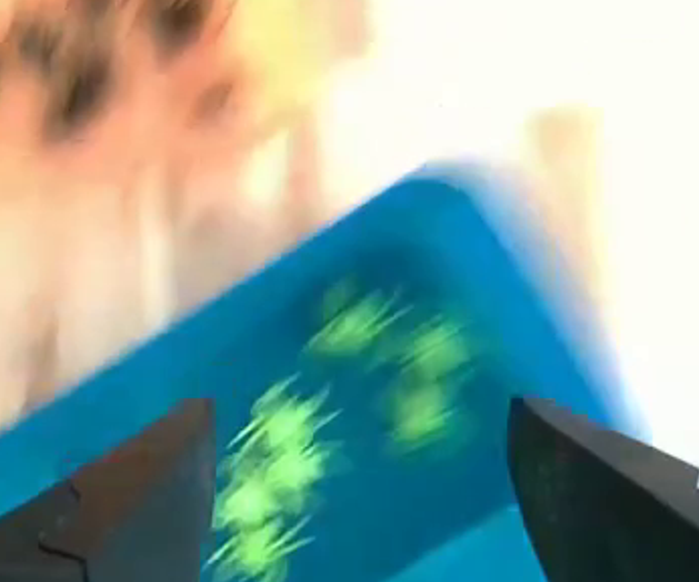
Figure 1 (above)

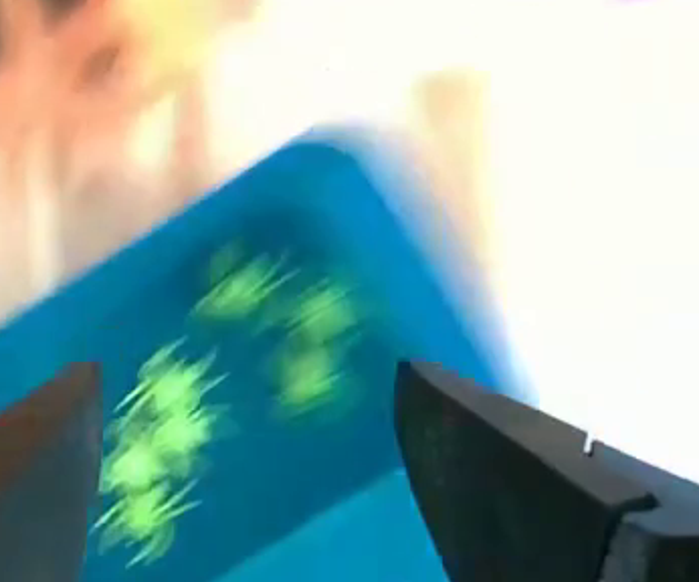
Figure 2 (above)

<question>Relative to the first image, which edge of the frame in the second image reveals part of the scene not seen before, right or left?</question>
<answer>Right.</answer>
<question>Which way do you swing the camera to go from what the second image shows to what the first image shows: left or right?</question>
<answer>Left.</answer>
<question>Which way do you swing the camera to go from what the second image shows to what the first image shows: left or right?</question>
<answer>Left.</answer>
